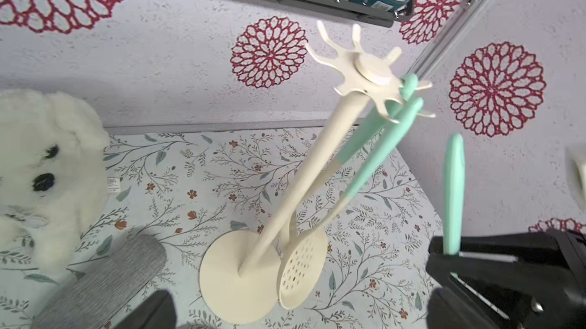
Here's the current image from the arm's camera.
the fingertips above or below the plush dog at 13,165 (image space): below
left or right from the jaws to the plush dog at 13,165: left
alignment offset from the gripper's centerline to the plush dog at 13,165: left 27.5 centimetres, then down 4.7 centimetres
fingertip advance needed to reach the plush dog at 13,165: 16.3 centimetres
